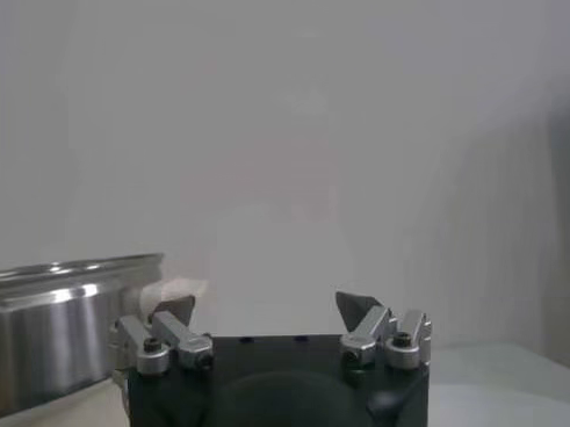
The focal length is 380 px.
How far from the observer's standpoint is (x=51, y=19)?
559 mm

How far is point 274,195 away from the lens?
0.590 m

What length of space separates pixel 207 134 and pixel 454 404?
47.6cm

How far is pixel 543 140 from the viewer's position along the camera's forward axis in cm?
63.5

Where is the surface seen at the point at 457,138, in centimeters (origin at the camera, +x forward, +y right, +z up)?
(61.9, 26.9, 11.7)

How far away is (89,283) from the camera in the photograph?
227mm

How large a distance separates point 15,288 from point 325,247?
45.0 centimetres

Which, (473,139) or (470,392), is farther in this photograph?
(473,139)

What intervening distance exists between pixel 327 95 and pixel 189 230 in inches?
11.70

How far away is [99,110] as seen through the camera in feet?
1.854

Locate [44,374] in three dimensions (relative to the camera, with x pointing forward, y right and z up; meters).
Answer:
(0.200, -0.134, -0.089)

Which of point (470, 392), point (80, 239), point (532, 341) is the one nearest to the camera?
point (470, 392)

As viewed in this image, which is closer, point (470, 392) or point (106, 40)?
point (470, 392)

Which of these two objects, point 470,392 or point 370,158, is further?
point 370,158

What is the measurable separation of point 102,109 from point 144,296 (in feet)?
1.318

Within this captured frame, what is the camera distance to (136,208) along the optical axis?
0.567 meters

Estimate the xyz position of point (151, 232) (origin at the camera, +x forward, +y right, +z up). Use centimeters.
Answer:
(56.7, -20.3, -2.9)

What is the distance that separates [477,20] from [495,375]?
527 millimetres

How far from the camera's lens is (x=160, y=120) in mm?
576

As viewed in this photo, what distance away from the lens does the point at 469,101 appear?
623mm

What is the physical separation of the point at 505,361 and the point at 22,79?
804 millimetres

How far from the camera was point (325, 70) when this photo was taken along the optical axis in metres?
0.602

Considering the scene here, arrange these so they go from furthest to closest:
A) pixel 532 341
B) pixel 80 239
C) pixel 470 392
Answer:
pixel 532 341
pixel 80 239
pixel 470 392
